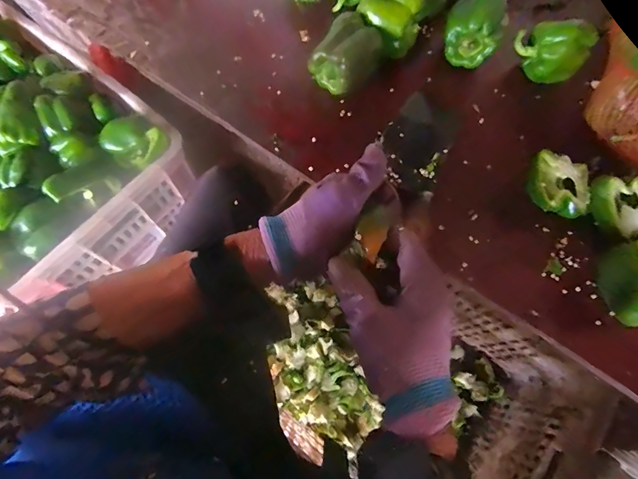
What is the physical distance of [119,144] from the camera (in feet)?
1.840

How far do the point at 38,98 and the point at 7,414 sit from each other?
0.529 m

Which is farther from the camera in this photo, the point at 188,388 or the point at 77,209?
the point at 77,209

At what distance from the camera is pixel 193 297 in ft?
0.946

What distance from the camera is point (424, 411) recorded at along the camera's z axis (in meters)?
0.216

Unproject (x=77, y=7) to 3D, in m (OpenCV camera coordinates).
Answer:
(-0.311, -0.299, 0.467)

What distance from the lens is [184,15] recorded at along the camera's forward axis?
47.2 cm

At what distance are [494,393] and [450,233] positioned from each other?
1.528ft

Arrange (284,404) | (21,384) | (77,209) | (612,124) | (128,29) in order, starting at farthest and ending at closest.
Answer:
1. (284,404)
2. (77,209)
3. (128,29)
4. (612,124)
5. (21,384)

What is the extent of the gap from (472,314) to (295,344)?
0.310 m

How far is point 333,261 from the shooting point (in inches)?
10.24

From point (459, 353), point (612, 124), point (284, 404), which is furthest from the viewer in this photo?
point (459, 353)

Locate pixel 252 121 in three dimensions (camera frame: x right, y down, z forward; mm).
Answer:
(-73, -131, 404)

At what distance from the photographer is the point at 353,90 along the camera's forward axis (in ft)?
1.411

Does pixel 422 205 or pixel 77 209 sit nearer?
pixel 422 205

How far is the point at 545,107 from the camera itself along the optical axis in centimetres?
47.0

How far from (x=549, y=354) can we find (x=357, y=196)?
1.617 ft

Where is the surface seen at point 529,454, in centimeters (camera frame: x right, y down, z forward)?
(30.9, 31.5, 53.3)

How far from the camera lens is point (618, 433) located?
53.0 centimetres

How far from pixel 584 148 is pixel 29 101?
784 mm

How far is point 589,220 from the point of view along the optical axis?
0.387m

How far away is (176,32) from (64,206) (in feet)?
0.949

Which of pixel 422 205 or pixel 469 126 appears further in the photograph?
pixel 469 126
